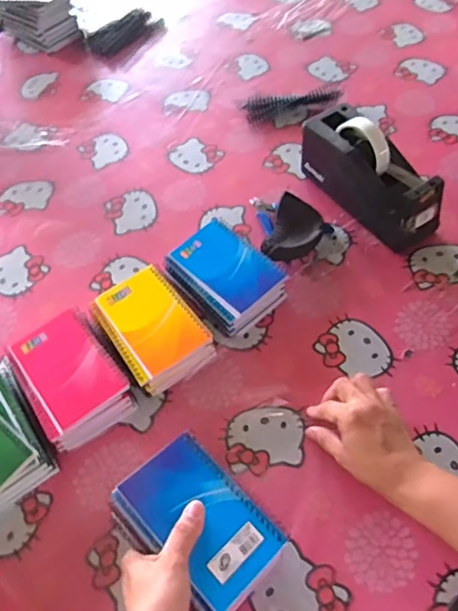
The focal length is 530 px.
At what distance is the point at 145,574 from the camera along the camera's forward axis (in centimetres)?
41.8

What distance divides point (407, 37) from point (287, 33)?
0.226m

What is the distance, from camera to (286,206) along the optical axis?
0.704 meters

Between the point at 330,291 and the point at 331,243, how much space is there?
7.4cm

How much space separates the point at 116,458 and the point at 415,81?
785 millimetres

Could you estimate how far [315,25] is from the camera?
3.333 feet

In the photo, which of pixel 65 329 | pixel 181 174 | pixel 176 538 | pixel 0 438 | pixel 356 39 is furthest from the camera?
pixel 356 39

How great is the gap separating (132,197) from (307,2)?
0.631 m

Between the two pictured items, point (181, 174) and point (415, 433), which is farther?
point (181, 174)

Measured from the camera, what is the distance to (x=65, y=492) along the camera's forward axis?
553mm

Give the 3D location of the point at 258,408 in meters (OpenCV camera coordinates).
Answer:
(0.033, 0.112, 0.587)

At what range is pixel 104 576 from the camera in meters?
0.505

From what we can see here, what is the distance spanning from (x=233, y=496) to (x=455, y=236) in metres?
0.452

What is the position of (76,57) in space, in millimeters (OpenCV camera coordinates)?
(-298, -486, 1016)

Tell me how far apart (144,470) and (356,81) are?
2.421ft

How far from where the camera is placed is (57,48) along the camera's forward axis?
103.4 cm

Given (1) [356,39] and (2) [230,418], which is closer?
(2) [230,418]

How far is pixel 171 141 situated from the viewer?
0.857 meters

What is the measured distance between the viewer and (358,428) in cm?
49.7

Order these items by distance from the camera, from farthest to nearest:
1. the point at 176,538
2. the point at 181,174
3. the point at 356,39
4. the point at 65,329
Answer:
the point at 356,39, the point at 181,174, the point at 65,329, the point at 176,538

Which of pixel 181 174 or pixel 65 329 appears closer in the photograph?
pixel 65 329

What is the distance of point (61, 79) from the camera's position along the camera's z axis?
96.7 cm

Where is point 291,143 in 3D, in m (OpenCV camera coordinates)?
(0.097, -0.251, 0.815)
